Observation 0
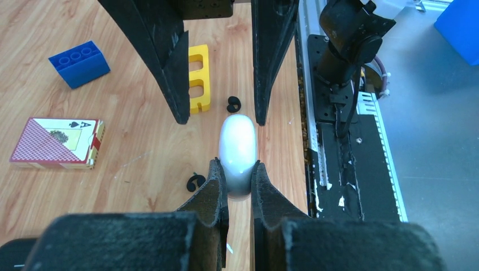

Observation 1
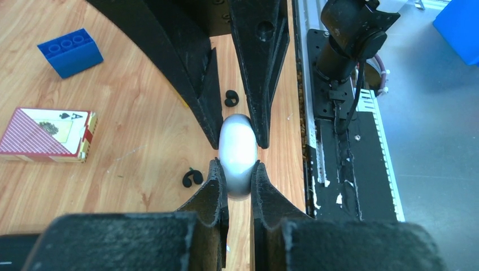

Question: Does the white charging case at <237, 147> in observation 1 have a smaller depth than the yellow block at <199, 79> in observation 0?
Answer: yes

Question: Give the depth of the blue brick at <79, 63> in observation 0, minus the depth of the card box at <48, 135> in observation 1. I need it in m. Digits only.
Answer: 0.052

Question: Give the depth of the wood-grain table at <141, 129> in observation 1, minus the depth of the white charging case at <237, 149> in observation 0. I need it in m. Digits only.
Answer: 0.201

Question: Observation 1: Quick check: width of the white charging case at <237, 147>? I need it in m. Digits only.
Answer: 0.022

